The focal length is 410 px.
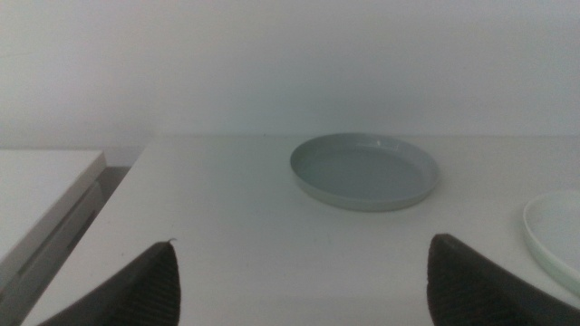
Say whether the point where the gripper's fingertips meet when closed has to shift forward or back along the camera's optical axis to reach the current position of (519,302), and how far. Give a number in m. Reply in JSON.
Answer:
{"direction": "back", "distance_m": 0.040}

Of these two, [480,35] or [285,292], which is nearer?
[285,292]

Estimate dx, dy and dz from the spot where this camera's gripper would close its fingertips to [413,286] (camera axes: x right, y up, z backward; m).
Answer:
(0.103, -0.075, -0.235)

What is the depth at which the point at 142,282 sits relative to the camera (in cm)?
9.4

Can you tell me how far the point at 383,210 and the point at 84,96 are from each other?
1.512ft

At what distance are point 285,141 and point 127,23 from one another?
0.274m

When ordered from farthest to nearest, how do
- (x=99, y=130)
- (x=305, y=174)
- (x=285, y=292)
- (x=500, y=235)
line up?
(x=99, y=130)
(x=305, y=174)
(x=500, y=235)
(x=285, y=292)

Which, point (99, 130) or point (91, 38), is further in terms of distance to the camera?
point (99, 130)

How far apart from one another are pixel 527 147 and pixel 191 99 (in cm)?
50.7

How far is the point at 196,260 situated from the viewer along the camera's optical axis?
0.383 meters

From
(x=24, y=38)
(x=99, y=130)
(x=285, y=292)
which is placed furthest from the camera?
(x=99, y=130)

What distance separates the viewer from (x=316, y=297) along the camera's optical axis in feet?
1.124

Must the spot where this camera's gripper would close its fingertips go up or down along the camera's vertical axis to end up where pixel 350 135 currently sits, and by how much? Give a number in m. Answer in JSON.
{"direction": "up", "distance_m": 0.071}

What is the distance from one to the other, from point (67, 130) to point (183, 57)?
221mm

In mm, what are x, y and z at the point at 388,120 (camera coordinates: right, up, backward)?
(153, 66, -638)

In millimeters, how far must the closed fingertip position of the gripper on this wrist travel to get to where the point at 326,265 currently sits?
268

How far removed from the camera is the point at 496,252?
398mm

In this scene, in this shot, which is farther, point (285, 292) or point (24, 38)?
point (24, 38)

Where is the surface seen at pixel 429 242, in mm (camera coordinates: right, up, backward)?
(139, -79, -410)

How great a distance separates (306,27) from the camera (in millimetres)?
571

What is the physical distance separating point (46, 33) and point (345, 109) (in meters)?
0.435

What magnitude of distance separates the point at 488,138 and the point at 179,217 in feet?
1.589

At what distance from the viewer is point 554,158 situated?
582mm

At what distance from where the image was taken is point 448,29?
578 mm

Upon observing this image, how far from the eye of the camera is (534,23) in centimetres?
57.9

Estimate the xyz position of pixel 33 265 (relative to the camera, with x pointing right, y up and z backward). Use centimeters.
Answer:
(-26.9, -10.8, -43.3)

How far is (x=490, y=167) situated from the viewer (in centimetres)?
55.8
